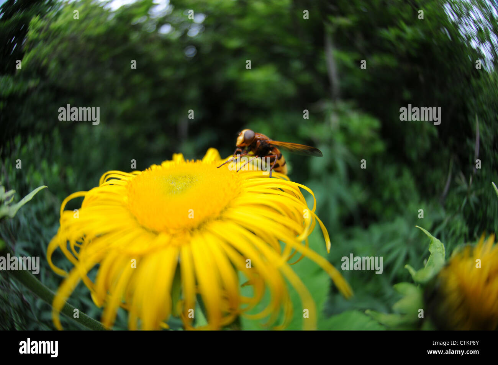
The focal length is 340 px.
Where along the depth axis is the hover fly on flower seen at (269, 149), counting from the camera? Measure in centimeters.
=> Estimated at 9.7 centimeters.
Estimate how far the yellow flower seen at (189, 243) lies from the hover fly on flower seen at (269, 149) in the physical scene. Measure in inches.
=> The distance is about 1.7 inches.
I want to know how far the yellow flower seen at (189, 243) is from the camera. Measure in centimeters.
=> Its depth is about 6.5 centimeters.
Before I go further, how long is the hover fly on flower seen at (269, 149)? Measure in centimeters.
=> Around 2.4 centimeters, longest side.
